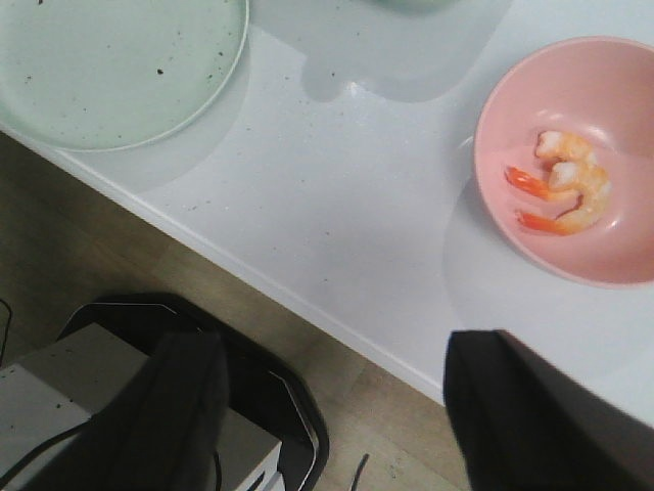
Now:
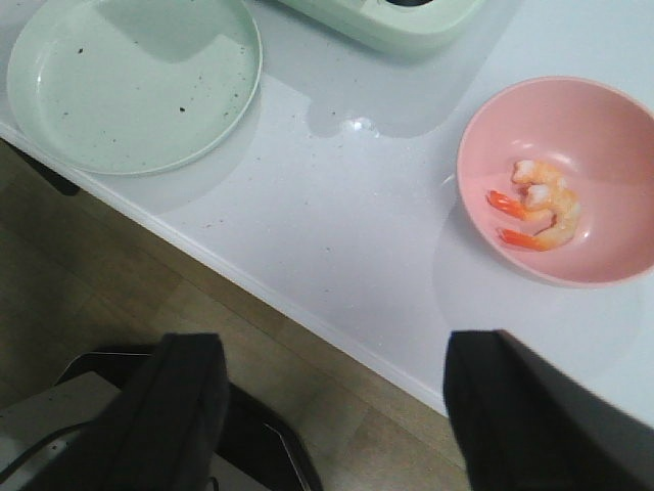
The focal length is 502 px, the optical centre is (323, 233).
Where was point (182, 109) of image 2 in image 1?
[160, 71]
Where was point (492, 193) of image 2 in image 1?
[511, 170]
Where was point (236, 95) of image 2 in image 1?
[221, 54]
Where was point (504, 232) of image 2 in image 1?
[522, 215]
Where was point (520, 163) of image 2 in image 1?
[545, 134]
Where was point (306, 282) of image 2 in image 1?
[303, 270]
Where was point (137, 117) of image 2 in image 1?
[109, 80]
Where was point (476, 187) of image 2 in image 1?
[494, 164]
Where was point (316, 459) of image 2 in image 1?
[320, 403]
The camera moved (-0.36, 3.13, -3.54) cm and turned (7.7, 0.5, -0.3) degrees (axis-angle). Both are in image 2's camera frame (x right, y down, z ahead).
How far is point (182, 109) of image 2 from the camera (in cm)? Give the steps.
Match in image 1: (160, 71)
Lens distortion: small
Corrected for the turn = (160, 71) rotated by (-7.7, -0.5, 0.3) degrees = (161, 142)
Parallax in y = 142 − 109 = 33 px
Pixels from centre = 142 − 233 = -91 px
Depth = (focal length × move down − pixels from centre × move ahead) / parallax = (502 × 3.13 − (-91) × (-3.54)) / 33 = (1571.26 − 322.14) / 33 = 1249.12 / 33 = 37.9 cm
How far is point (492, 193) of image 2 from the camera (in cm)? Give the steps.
Match in image 1: (511, 170)
Lens distortion: small
Corrected for the turn = (511, 170) rotated by (-7.7, -0.5, 0.3) degrees = (505, 239)
Parallax in y = 239 − 193 = 46 px
Pixels from centre = 239 − 233 = 6 px
Depth = (focal length × move down − pixels from centre × move ahead) / parallax = (502 × 3.13 − 6 × (-3.54)) / 46 = (1571.26 − (-21.24)) / 46 = 1592.5 / 46 = 34.6 cm
